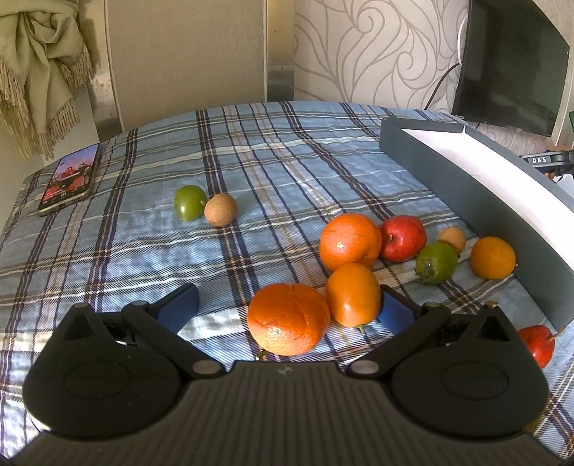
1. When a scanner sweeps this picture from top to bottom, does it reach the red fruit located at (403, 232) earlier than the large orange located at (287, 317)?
yes
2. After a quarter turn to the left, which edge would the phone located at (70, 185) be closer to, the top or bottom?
bottom
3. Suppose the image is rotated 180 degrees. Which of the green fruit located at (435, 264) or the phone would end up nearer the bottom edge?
the phone
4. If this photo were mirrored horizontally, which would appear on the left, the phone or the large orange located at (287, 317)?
the large orange
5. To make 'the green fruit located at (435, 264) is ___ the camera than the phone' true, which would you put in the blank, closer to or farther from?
closer to
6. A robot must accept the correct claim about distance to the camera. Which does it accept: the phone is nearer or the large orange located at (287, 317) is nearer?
the large orange is nearer
